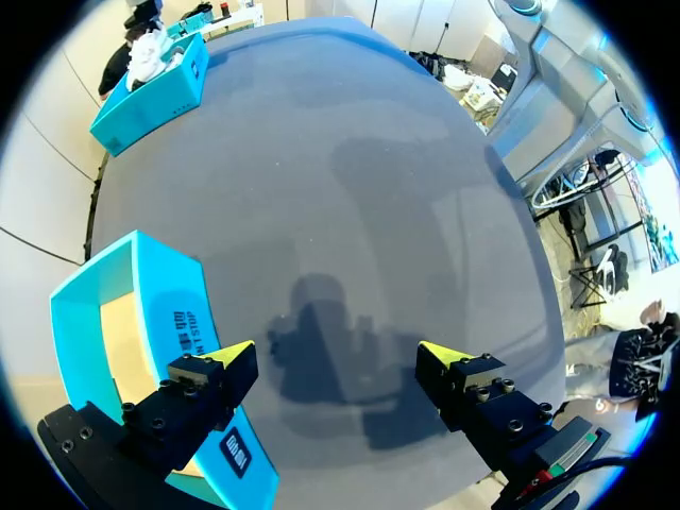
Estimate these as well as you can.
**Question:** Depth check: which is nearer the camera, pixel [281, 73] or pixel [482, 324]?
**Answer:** Pixel [482, 324].

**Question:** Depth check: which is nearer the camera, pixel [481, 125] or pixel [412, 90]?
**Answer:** Pixel [412, 90].

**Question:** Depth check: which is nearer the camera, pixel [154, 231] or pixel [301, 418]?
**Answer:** Pixel [301, 418].

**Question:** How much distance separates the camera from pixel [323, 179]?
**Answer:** About 33.4 centimetres.

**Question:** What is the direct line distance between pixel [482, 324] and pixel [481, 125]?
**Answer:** About 122.8 centimetres.

